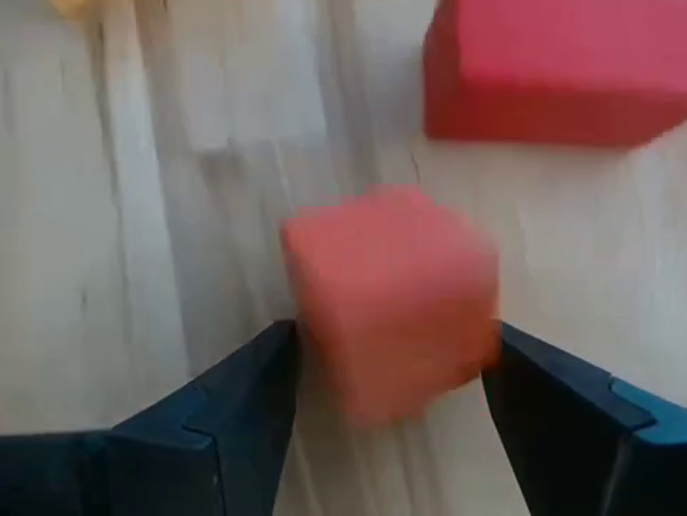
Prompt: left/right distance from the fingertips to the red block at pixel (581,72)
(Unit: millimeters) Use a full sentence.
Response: Compared with the fingertips, the red block at pixel (581,72) sits off to the side by 37 mm to the right.

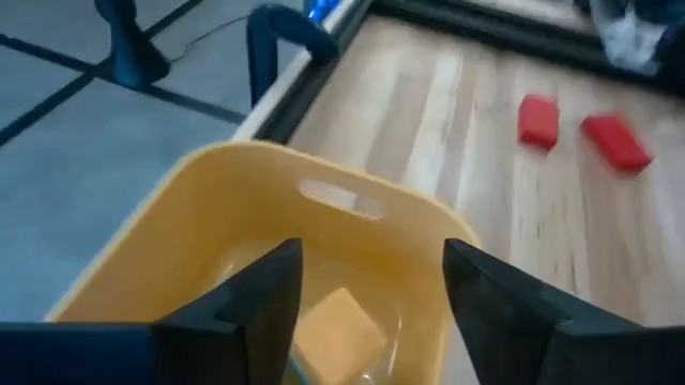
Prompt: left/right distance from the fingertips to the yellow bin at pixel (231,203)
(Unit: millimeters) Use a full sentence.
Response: Compared with the fingertips, the yellow bin at pixel (231,203) sits off to the side by 71 mm to the left.

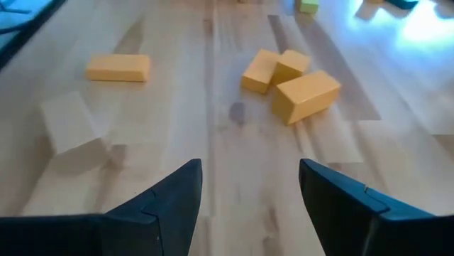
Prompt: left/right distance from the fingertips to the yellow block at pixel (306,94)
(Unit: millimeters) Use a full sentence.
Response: Compared with the fingertips, the yellow block at pixel (306,94) sits off to the side by 58 mm to the right.

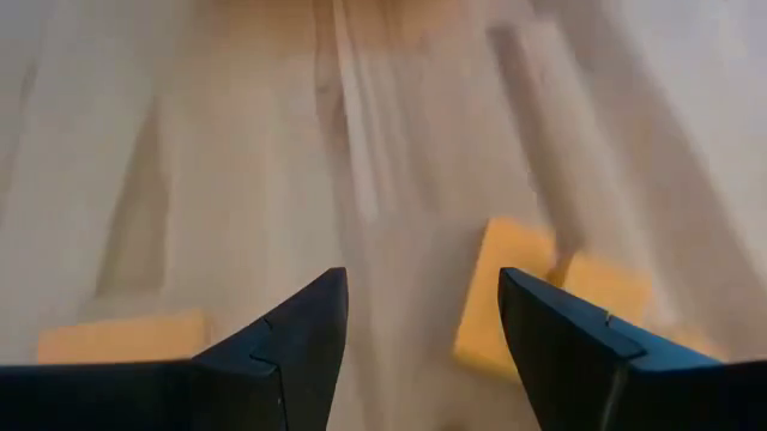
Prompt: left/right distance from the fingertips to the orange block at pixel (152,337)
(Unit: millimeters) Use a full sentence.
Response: Compared with the fingertips, the orange block at pixel (152,337) sits off to the side by 104 mm to the left.

